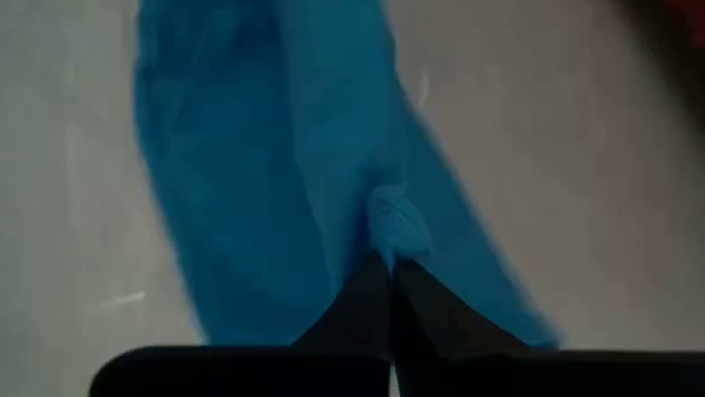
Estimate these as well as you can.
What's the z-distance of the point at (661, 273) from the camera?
23.3 cm
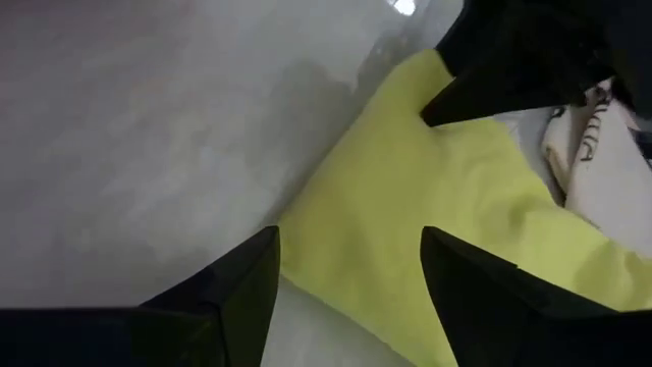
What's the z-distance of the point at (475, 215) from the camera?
21.6 cm
